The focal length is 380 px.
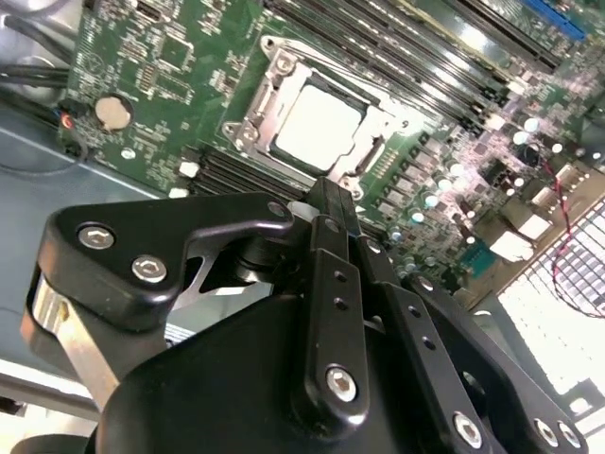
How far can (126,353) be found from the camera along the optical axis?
6.6 cm

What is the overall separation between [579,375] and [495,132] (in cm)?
14.4

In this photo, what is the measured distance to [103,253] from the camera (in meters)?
0.069

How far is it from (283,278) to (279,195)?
15.0 centimetres

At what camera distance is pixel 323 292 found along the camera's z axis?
0.083 m

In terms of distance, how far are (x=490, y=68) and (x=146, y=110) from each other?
20.4cm

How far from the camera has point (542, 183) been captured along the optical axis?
0.242 m

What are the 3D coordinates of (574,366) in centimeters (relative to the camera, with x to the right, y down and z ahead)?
(14.4, 7.5, 19.5)

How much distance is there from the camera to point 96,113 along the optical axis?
0.228 m

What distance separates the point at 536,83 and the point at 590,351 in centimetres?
15.1

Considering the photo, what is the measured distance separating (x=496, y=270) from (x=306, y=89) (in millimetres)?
184

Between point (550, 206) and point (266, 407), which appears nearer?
point (266, 407)

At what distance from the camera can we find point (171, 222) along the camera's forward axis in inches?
3.39

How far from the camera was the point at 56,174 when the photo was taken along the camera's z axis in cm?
22.3

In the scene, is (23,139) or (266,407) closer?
(266,407)

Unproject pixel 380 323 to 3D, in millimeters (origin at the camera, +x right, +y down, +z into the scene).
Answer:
(20, 25, 94)

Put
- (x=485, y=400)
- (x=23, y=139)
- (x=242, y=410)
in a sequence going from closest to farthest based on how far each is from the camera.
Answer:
1. (x=242, y=410)
2. (x=485, y=400)
3. (x=23, y=139)

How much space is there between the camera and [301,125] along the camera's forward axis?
0.738ft

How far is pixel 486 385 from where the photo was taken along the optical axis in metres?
0.092

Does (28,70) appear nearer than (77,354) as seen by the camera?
No

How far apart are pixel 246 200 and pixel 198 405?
0.063m

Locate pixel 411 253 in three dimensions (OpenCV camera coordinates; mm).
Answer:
(84, 21, 285)

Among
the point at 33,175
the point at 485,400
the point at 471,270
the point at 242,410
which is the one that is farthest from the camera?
the point at 471,270
